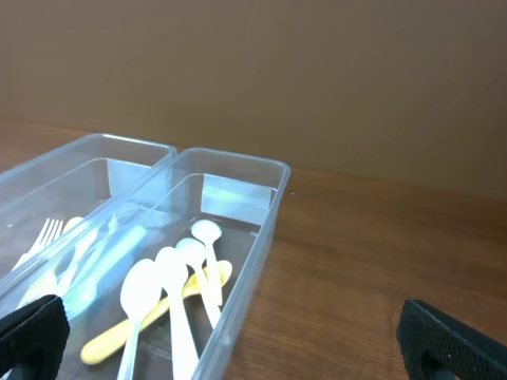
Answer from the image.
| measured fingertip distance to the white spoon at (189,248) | 30.0 cm |
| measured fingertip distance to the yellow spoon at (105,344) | 22.3 cm |
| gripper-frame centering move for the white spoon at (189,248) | 5.0 cm left, then 15.2 cm down |
